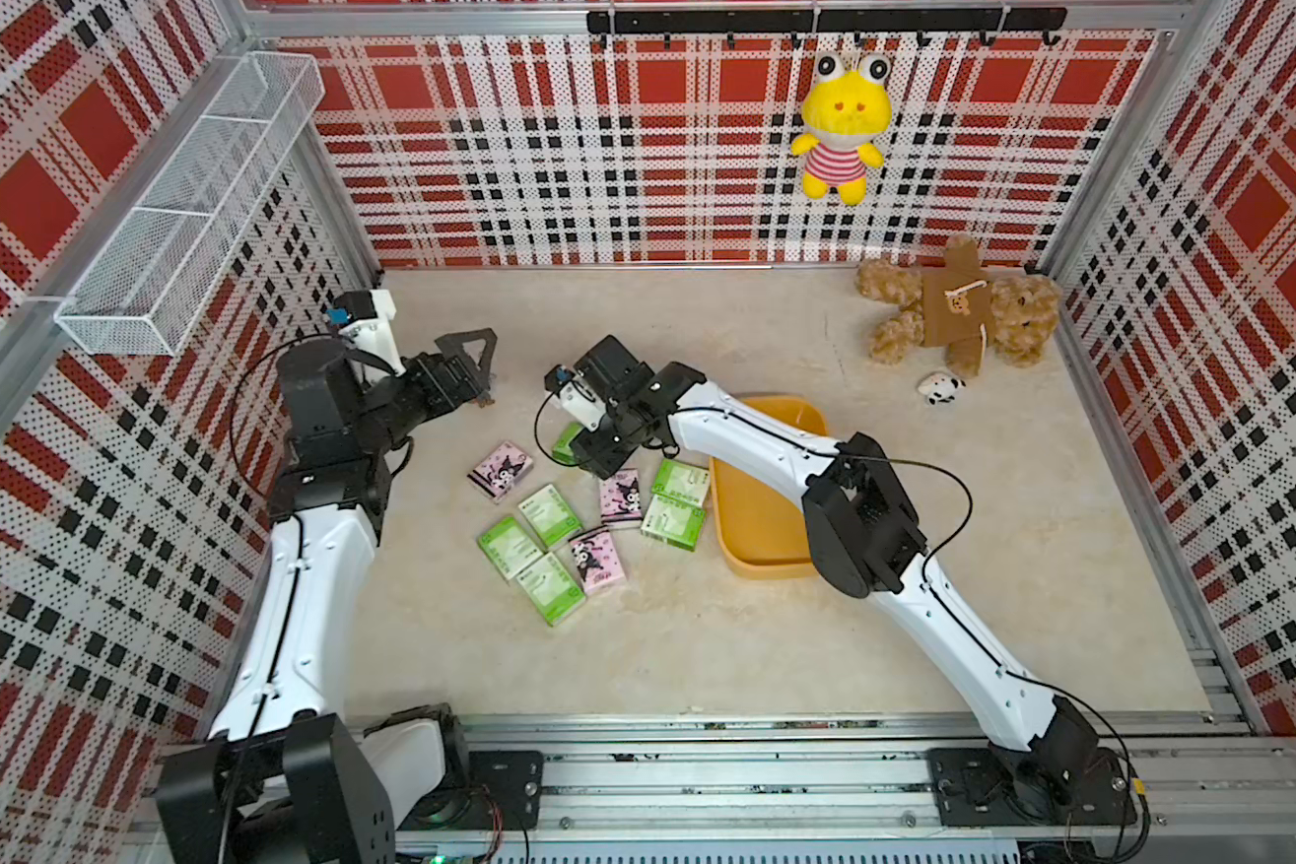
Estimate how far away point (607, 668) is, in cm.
83.5
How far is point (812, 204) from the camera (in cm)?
121.1
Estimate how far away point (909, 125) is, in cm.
108.0
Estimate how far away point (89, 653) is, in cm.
68.4
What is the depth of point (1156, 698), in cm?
82.6
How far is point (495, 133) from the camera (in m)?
1.078
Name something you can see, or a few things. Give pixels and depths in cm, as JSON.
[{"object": "yellow frog plush toy", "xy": [846, 110], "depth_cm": 93.6}, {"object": "small white spotted toy", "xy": [936, 388], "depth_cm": 106.1}, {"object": "brown teddy bear", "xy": [956, 305], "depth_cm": 108.7}, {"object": "white wire mesh basket", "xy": [144, 295], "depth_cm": 69.6}, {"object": "black hook rail", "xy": [984, 21], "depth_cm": 89.9}]
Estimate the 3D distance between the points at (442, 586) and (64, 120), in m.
0.622
